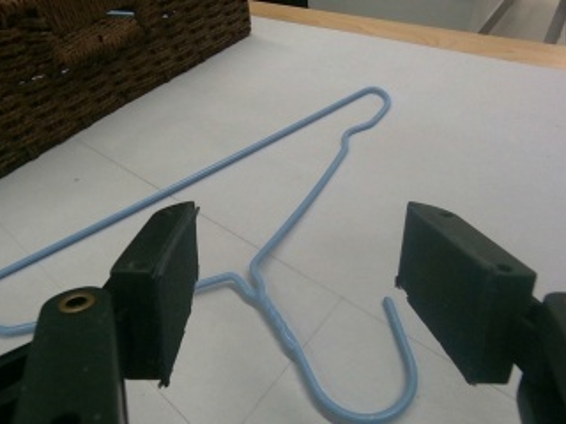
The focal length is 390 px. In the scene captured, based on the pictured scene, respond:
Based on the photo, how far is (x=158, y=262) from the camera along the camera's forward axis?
7.3 centimetres

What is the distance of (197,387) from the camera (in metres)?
0.176

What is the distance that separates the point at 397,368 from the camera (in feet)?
0.577

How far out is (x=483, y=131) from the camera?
0.954ft

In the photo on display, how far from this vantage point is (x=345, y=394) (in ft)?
0.556

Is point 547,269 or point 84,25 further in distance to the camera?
point 84,25

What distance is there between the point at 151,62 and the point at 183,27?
0.169ft

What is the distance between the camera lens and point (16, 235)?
0.839 ft

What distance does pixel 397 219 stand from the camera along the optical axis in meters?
0.238

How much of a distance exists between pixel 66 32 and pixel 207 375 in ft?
0.936

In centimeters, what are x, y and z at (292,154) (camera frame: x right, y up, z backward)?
(0.7, 4.4, -29.3)

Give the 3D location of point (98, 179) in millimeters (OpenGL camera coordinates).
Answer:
(-144, 25, -291)

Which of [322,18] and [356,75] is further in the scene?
[322,18]

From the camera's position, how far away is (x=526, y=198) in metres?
0.241

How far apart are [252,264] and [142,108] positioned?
22.4 cm

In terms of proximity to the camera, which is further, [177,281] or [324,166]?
[324,166]

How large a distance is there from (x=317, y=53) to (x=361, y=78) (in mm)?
72
